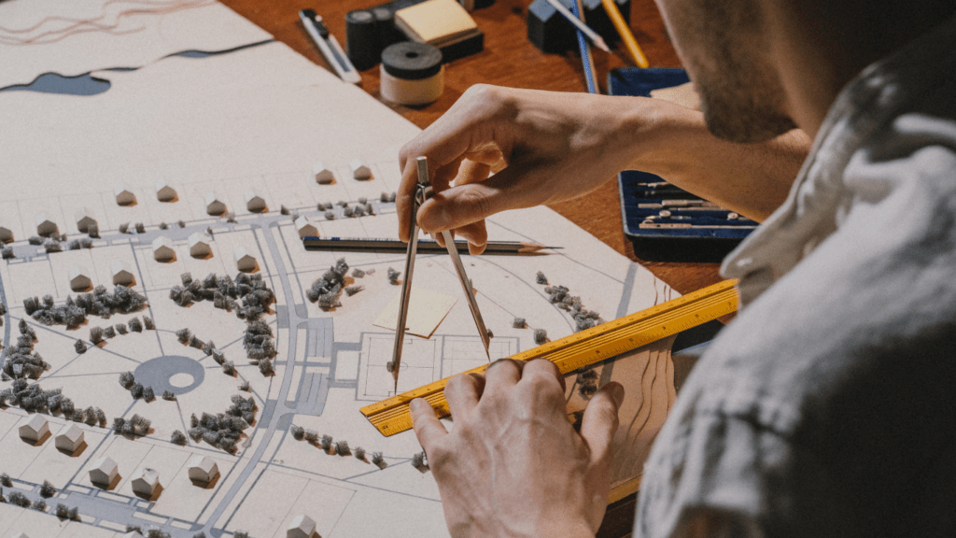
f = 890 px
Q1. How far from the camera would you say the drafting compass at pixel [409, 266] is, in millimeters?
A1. about 534 mm

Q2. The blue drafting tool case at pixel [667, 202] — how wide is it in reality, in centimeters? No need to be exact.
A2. about 9 cm

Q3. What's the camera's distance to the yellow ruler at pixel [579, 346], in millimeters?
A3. about 575 mm

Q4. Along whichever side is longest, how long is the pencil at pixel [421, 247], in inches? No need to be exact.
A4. about 7 in

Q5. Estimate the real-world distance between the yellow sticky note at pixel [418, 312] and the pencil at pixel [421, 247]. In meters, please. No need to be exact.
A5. about 0.06 m

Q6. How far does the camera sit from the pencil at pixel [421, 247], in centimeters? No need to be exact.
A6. about 64 cm

